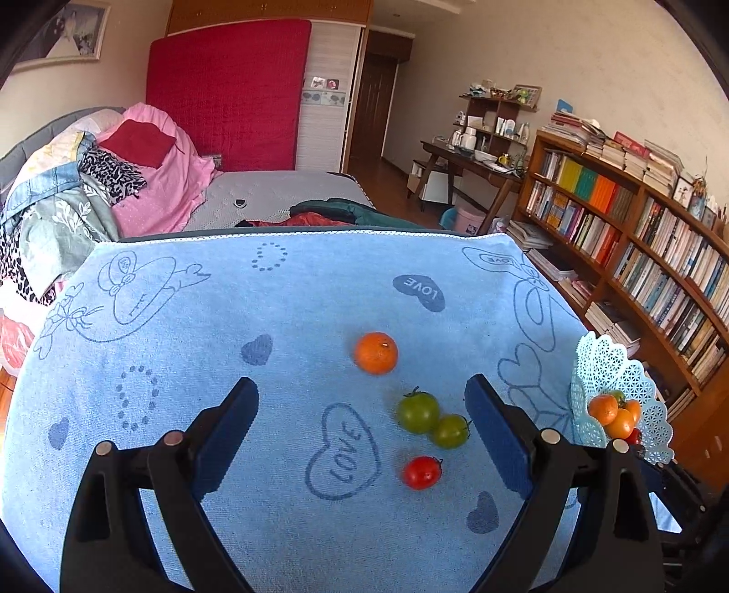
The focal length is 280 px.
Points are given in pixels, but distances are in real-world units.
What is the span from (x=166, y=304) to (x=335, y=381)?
0.695 feet

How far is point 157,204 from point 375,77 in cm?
501.3

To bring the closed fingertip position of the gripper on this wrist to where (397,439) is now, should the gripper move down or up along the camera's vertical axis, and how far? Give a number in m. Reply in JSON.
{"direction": "down", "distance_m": 0.080}

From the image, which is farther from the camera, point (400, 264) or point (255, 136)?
point (255, 136)

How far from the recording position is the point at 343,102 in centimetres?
268.5

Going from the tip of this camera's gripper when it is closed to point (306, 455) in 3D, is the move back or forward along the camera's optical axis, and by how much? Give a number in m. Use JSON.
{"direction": "forward", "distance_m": 0.059}

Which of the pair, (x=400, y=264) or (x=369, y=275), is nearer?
(x=369, y=275)

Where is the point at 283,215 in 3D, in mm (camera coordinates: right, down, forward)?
(-384, -423, 1300)

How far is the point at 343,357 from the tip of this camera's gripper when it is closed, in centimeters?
13.9

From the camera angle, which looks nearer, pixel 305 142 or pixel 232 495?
pixel 232 495

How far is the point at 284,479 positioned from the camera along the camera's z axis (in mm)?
171

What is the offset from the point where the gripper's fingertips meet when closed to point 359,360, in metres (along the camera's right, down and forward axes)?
(-0.002, 0.019, 0.119)

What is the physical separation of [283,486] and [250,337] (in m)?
0.15

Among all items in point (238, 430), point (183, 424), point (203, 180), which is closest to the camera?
point (238, 430)

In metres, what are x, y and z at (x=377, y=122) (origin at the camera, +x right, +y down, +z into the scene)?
(0.296, -3.433, 4.626)

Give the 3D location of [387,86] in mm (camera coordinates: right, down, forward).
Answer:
(487, -4117, 4216)

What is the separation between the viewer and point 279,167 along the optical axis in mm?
2642

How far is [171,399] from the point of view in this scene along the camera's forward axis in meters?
0.19

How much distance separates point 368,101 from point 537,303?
544.4 cm

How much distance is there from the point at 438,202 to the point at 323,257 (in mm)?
2787

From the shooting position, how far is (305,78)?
2.35 metres

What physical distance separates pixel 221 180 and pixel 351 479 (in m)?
2.07

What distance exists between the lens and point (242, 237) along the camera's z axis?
0.41 metres

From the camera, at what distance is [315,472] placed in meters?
0.18

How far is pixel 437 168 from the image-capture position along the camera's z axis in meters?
2.57

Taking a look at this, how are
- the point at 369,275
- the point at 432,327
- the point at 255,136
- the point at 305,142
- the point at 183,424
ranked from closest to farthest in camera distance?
1. the point at 183,424
2. the point at 432,327
3. the point at 369,275
4. the point at 255,136
5. the point at 305,142

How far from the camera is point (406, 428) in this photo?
211 mm
